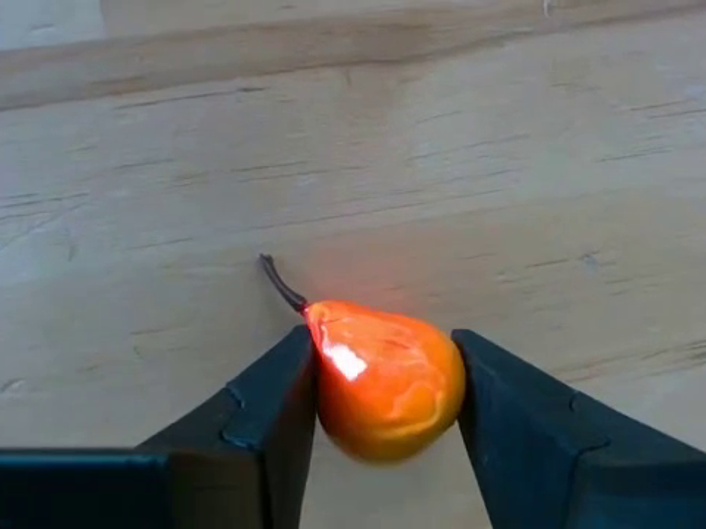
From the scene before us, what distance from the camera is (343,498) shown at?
12.3 cm

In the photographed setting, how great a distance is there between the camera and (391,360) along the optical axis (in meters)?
0.09

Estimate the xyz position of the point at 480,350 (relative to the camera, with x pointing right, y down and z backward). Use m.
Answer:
(0.024, 0.016, -0.089)

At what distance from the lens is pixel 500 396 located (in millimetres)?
75

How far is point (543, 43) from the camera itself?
0.11 meters

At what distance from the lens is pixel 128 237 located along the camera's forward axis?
9.9 cm

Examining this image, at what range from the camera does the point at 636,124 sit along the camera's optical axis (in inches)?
4.50

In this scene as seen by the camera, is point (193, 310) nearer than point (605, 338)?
Yes

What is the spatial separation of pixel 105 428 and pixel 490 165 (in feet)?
0.35

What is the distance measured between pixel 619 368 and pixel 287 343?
0.09 metres

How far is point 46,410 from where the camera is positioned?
0.10 meters

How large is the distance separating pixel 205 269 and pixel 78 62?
0.05 metres

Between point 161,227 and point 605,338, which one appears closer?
point 161,227

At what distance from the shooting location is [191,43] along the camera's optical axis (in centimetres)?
9.3

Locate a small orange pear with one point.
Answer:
(381, 378)

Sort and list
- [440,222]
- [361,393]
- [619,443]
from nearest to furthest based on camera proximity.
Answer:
[619,443], [361,393], [440,222]

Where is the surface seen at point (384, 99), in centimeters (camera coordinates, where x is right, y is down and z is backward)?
(0.7, -3.5, -10.2)

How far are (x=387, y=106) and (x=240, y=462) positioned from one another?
79mm
